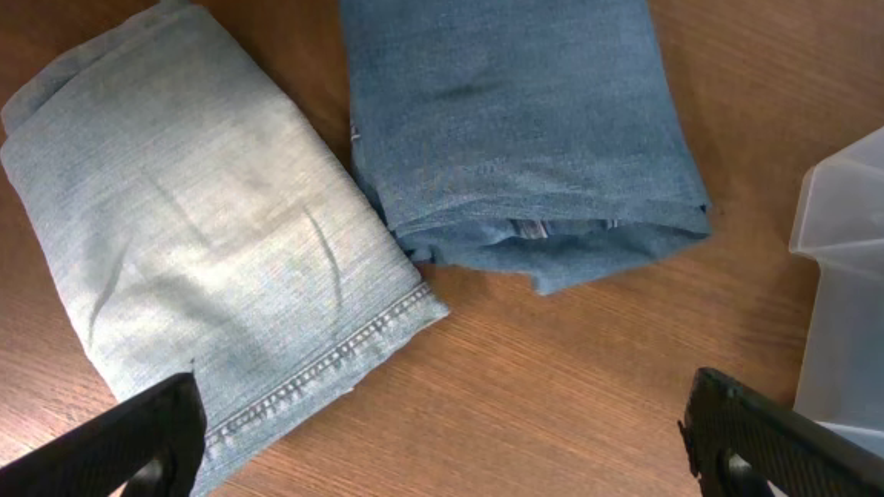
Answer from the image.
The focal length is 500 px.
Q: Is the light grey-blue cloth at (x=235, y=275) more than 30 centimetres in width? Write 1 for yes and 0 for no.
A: 0
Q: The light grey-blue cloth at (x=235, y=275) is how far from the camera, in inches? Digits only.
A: 10.5
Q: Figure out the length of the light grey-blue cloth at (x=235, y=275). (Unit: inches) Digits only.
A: 9.5
